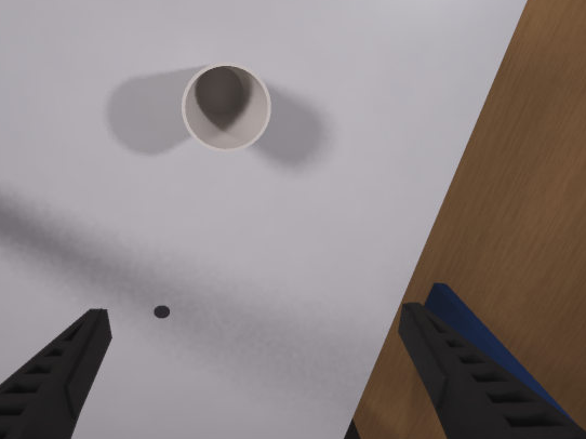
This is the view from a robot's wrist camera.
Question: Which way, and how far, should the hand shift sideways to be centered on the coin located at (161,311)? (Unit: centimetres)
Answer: 12.0 centimetres left

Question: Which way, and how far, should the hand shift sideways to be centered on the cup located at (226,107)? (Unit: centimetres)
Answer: 2.5 centimetres left

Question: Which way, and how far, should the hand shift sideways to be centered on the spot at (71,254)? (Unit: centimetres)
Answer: 21.7 centimetres left

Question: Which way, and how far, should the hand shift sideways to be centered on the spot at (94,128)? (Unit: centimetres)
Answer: 16.6 centimetres left

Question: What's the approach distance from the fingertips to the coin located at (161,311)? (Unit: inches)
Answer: 13.4 inches

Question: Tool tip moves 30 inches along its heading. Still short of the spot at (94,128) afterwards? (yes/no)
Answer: No

